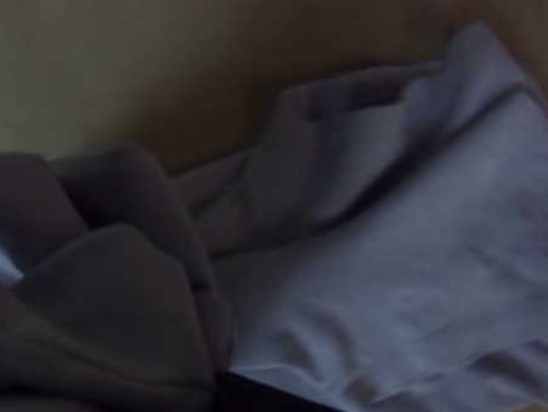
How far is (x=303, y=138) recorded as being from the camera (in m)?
0.228

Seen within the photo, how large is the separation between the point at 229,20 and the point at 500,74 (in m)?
0.170

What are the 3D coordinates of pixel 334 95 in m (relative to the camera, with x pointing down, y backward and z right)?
(-0.062, -0.236, 0.036)

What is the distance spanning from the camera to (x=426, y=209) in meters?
0.228

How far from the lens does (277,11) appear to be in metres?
0.247

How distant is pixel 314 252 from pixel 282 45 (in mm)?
123

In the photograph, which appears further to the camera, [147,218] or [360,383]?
[360,383]

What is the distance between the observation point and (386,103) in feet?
0.767

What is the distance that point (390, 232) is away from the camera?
22.5 cm

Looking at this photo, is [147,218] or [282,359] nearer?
[147,218]

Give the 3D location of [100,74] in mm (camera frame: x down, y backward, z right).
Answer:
(-86, -244, -104)

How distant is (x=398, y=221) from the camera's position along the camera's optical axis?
22.5 cm

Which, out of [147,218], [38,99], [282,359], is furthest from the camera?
[38,99]

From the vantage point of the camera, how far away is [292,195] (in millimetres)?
227

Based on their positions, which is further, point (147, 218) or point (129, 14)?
point (129, 14)

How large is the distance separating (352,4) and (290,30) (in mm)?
47

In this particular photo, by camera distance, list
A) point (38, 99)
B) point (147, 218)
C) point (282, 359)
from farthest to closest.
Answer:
point (38, 99) → point (282, 359) → point (147, 218)

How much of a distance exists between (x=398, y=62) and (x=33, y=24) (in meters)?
0.242

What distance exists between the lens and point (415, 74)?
23.9 cm

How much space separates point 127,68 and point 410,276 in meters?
0.206

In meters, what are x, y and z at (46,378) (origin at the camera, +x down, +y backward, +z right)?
(0.029, -0.059, -0.037)

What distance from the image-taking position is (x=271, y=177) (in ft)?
0.746

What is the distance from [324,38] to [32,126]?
0.194 metres
